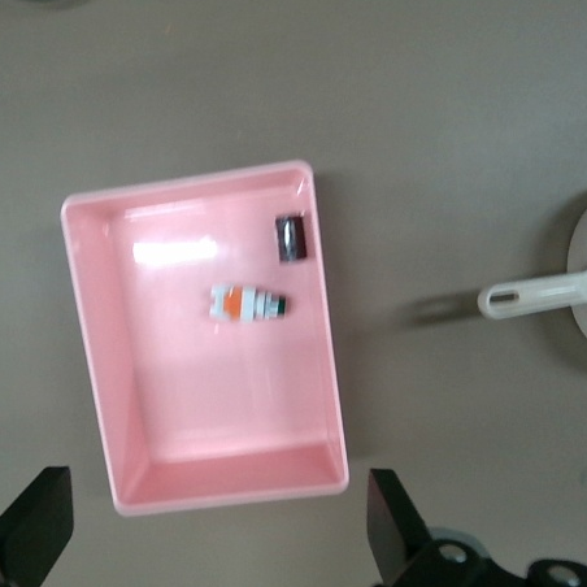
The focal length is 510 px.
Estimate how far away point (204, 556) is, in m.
0.612
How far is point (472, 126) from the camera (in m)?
0.553
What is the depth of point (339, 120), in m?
0.558
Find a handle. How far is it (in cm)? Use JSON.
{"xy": [512, 299], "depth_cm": 56.8}
